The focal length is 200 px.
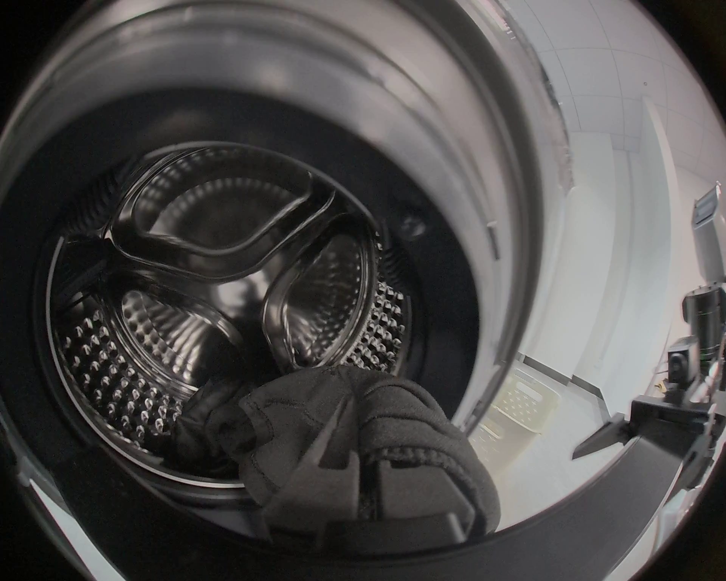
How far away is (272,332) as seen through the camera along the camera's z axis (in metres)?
0.31

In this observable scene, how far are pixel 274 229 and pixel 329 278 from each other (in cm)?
14.2

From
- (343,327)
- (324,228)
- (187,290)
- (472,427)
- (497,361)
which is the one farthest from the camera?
(343,327)

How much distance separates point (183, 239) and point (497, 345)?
39.5 cm

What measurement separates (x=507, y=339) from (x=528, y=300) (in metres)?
0.04

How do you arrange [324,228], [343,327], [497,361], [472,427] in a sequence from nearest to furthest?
[497,361] < [472,427] < [324,228] < [343,327]

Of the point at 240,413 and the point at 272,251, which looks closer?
the point at 240,413

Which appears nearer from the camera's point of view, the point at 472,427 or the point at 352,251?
the point at 472,427

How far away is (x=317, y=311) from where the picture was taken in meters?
0.38

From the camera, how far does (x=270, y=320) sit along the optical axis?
30.5 centimetres

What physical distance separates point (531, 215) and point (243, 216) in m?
0.34

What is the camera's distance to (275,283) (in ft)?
0.98

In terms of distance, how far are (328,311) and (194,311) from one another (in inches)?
9.49

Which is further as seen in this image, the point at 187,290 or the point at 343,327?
the point at 343,327

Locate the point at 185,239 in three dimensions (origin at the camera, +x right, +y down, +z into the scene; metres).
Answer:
(-0.254, -0.072, 0.219)

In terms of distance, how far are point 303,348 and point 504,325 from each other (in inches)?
13.12

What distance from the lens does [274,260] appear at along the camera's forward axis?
0.950 ft

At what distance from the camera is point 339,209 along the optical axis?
33.6cm

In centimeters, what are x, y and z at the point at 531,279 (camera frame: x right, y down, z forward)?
(13.5, -0.8, 12.6)

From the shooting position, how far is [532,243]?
0.354ft

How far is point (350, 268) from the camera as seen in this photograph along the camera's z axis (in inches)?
15.66

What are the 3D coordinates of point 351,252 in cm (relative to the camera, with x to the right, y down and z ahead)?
(-2.2, -7.5, 39.1)

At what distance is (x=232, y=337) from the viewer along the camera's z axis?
279mm
